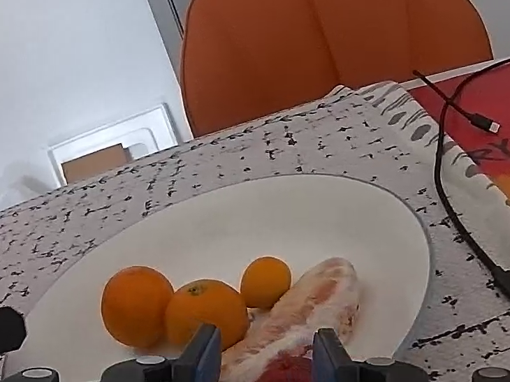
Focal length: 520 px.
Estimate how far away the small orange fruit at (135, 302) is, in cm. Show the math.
Physical span ≈ 4.0 cm
Opposite edges: (126, 345), (143, 266)
Span in pixels = √((143 - 126)² + (345 - 266)²) = 81 px
Distance from the camera = focal length × physical span / span in pixels = 520 × 4.0 / 81 = 25.7 cm
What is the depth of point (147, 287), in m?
0.24
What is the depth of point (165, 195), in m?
0.43
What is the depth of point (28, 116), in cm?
172.7
